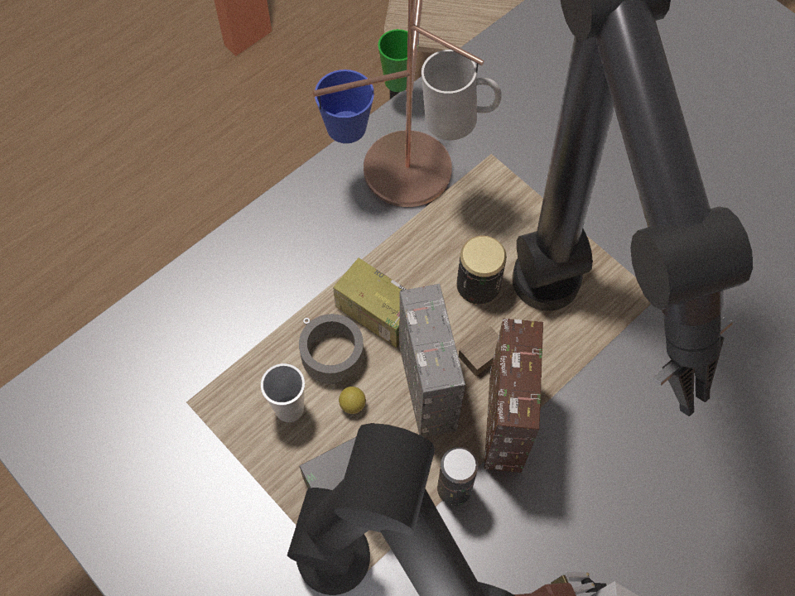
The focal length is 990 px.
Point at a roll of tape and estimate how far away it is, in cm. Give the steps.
Location: (326, 328)
Endpoints: (329, 314), (333, 383)
Size in pixels = sqrt((333 - 329)**2 + (383 - 314)**2) = 69 px
Actual size ~ 11.2 cm
Depth = focal length * actual size / size in pixels = 990 * 11.2 / 69 = 160.7 cm
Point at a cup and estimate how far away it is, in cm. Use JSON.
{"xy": [392, 51], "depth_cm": 174.0}
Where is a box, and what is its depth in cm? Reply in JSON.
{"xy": [514, 395], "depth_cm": 136.5}
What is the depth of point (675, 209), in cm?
103.3
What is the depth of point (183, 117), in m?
2.743
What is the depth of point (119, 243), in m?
2.567
